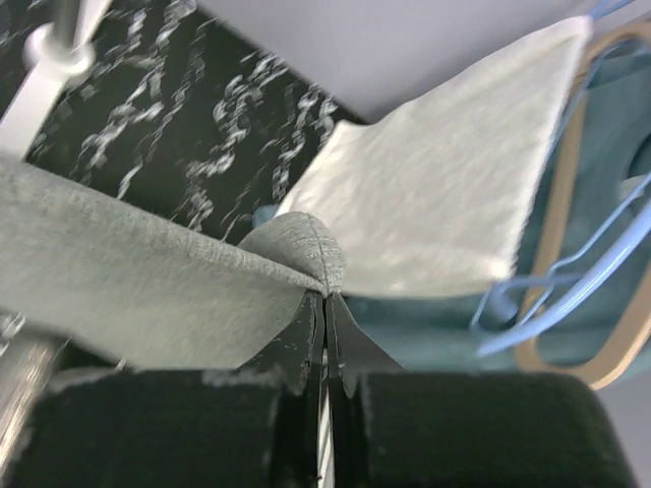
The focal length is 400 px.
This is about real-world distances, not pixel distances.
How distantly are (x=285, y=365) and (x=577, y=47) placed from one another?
442 mm

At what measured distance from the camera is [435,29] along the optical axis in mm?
512

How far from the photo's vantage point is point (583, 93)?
0.427m

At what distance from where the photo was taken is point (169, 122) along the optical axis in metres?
0.510

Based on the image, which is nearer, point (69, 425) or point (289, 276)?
point (69, 425)

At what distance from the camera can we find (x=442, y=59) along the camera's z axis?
55.2cm

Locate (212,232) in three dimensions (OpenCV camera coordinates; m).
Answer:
(-0.153, -0.021, 0.519)

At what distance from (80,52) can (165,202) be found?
0.597 feet

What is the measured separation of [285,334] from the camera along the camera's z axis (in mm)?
98

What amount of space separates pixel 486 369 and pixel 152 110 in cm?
48.2

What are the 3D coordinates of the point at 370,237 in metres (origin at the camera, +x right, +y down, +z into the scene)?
(0.047, -0.013, 0.454)

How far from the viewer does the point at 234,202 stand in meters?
0.544

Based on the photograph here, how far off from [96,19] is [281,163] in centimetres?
28.0

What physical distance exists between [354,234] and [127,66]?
0.351 metres

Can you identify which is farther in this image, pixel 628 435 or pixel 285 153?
pixel 285 153

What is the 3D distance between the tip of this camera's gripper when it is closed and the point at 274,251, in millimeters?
35

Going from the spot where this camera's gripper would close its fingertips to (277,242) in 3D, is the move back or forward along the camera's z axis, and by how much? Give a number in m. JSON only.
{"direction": "forward", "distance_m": 0.022}

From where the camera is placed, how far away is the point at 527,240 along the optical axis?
36.9 cm

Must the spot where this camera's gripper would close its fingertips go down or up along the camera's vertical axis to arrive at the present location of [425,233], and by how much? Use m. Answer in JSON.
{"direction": "up", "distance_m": 0.034}

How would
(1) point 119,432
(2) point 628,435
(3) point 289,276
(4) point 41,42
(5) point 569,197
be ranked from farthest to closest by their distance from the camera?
(4) point 41,42 > (5) point 569,197 > (2) point 628,435 > (3) point 289,276 > (1) point 119,432

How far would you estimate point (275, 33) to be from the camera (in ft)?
1.899

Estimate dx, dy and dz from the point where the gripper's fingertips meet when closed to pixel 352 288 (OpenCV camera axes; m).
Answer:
(0.024, 0.020, 0.247)

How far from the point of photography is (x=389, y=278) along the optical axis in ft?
1.181

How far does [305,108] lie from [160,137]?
240 millimetres

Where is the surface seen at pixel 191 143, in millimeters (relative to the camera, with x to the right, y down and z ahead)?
(-181, -138, 522)

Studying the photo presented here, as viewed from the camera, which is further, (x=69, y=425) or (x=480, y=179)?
(x=480, y=179)

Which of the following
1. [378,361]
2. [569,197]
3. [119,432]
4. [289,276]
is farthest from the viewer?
[569,197]
